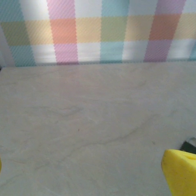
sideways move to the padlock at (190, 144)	Right 24.3 centimetres
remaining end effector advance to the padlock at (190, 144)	20.0 centimetres
